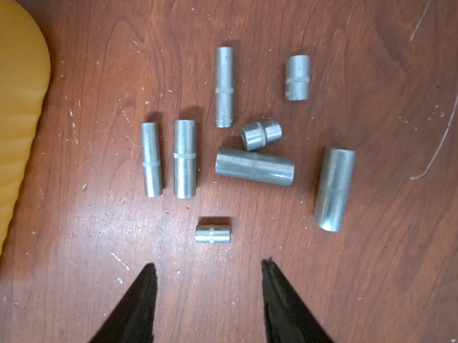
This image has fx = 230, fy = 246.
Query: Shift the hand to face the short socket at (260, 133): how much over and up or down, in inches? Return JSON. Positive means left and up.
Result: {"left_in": -1.0, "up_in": 1.4}
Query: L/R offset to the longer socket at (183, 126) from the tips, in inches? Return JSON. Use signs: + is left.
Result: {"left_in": 0.8}
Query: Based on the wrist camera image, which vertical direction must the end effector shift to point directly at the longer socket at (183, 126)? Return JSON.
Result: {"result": "up"}
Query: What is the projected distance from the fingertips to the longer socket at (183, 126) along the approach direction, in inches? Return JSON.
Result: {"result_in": 2.7}
